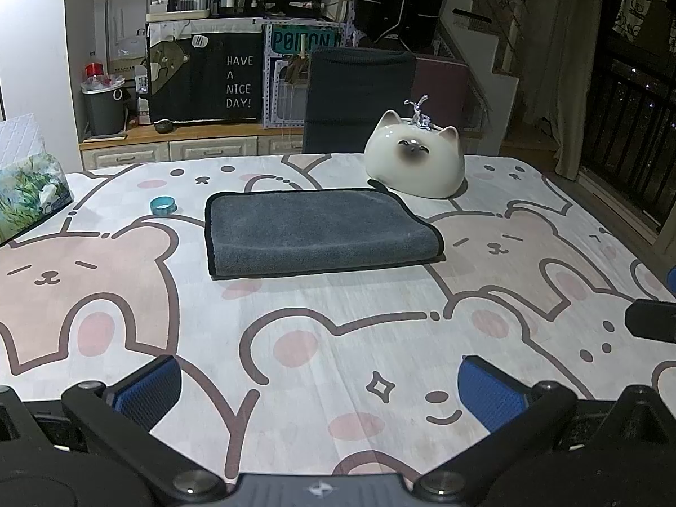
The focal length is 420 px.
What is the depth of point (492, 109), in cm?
237.8
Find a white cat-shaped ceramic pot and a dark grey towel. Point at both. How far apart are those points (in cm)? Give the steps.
White cat-shaped ceramic pot: at (412, 159), depth ≈ 64.5 cm
Dark grey towel: at (271, 232), depth ≈ 53.6 cm
Offset in the image plane ≈ 24.4 cm
Depth offset = 64.5 − 53.6 = 10.9 cm
Distance = √(offset in the image plane² + depth offset²) = √(24.4² + 10.9²) = 26.7 cm
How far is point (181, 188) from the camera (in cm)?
63.5
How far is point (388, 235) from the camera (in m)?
0.545
